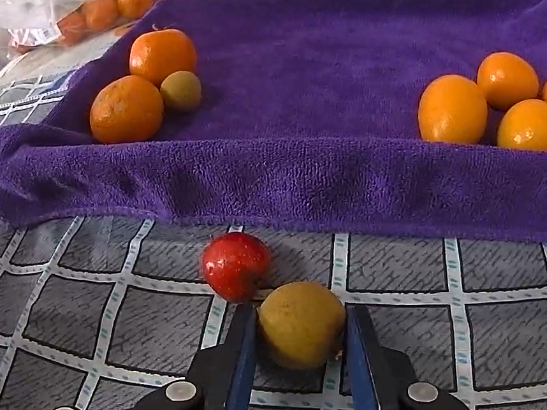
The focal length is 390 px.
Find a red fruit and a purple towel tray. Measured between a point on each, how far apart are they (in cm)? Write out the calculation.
Red fruit: at (235, 263), depth ≈ 12.5 cm
Purple towel tray: at (296, 180), depth ≈ 13.6 cm
Difference in the image plane ≈ 3.4 cm
Depth difference = 13.6 − 12.5 = 1.1 cm
Distance = √(difference in the image plane² + depth difference²) = √(3.4² + 1.1²) = 3.6 cm
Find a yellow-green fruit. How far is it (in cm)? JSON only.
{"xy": [302, 324], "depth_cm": 10.8}
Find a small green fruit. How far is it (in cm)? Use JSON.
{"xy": [181, 91], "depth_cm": 20.0}
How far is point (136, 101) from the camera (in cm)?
17.9
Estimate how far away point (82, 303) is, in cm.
13.9
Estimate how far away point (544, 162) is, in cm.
11.7
